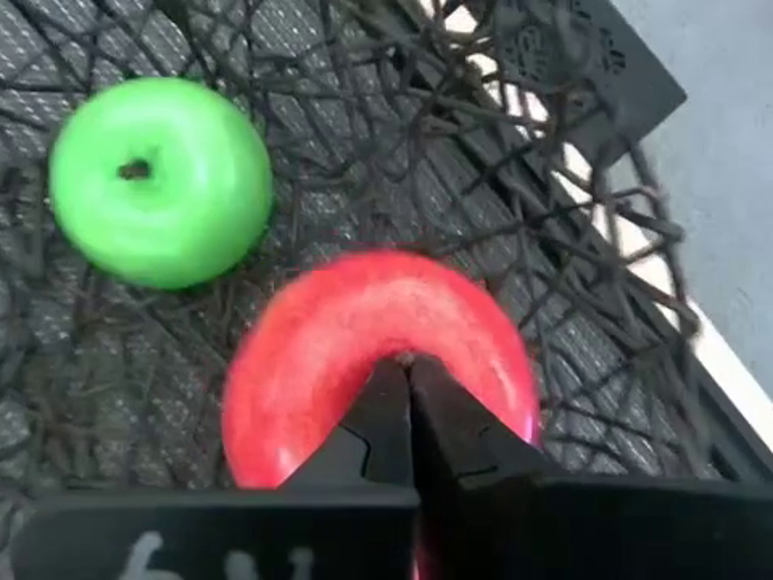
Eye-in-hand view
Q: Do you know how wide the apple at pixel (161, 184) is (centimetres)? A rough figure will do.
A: Somewhere near 8 centimeters.
